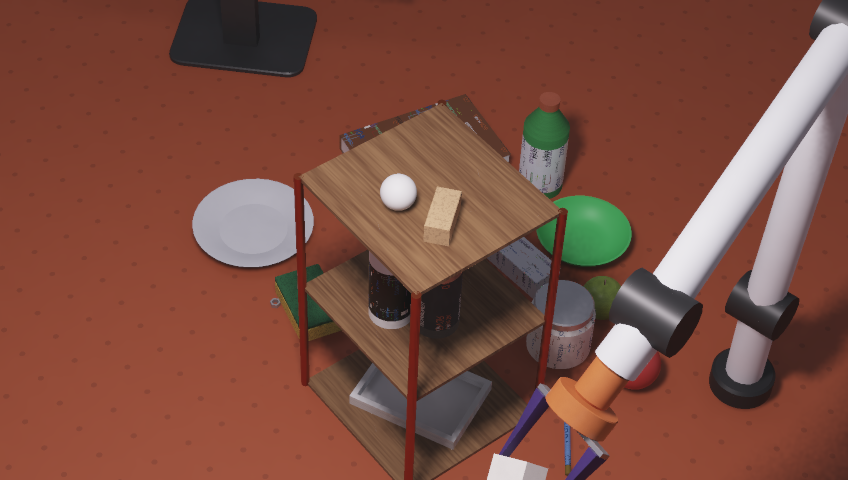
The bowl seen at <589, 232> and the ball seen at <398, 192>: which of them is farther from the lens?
The bowl.

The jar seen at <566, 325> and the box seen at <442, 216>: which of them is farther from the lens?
The jar.

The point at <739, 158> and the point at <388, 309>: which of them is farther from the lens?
The point at <388, 309>.

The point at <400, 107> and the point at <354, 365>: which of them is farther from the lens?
The point at <400, 107>.

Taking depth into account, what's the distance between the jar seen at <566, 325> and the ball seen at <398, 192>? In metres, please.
About 0.42 metres.

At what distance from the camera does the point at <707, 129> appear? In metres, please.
About 2.65 metres.

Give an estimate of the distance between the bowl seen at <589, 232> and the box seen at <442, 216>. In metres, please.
About 0.61 metres.

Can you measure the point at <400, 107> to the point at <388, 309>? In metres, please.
About 0.66 metres.

